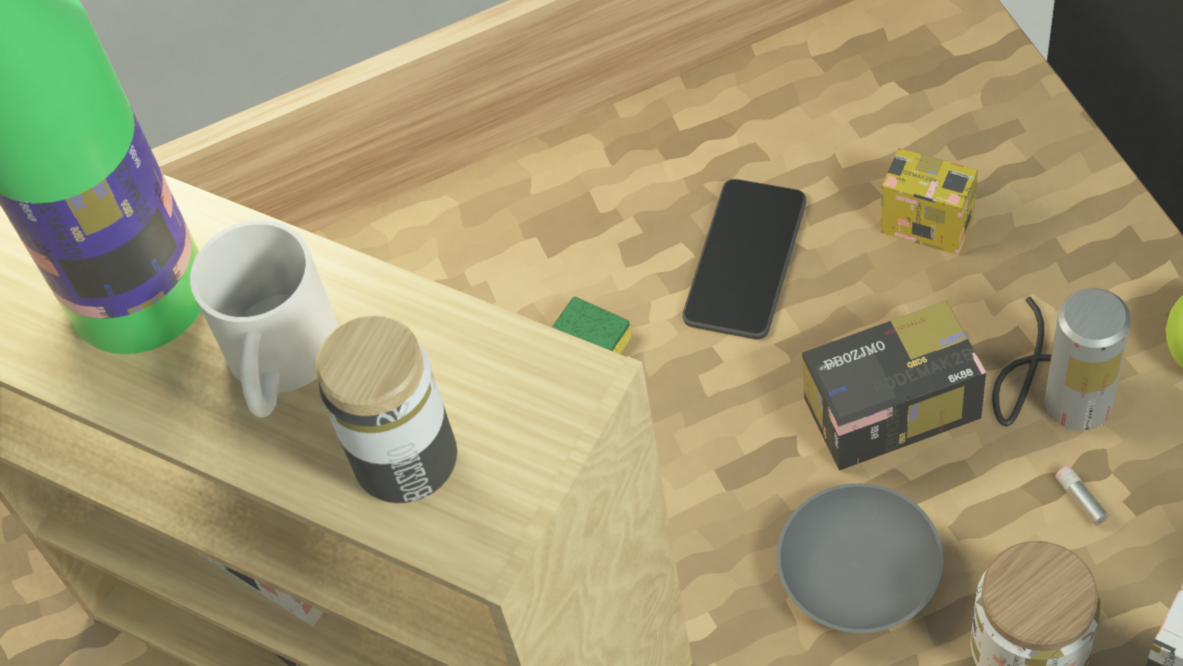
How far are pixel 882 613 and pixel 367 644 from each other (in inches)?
15.65

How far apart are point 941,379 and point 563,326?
320 millimetres

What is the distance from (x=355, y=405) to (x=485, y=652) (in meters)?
0.258

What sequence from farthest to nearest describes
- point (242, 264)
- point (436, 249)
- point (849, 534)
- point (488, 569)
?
point (436, 249), point (849, 534), point (242, 264), point (488, 569)

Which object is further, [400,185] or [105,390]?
[400,185]

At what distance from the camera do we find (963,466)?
161.3 centimetres

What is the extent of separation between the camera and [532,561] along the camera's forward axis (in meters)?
1.128

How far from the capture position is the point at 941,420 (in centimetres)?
161.2

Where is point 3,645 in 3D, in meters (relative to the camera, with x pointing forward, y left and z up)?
(1.621, 0.468, -0.248)

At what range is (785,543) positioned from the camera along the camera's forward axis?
1.568 metres

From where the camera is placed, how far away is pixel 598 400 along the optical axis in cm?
116.9

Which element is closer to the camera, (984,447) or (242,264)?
(242,264)

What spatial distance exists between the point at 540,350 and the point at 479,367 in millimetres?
37

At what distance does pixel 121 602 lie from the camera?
1619 mm

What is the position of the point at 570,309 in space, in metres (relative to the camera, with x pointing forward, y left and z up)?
(1.703, 0.017, 0.020)

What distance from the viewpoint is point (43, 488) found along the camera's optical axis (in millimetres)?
1485

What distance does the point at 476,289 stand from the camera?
1.754 metres
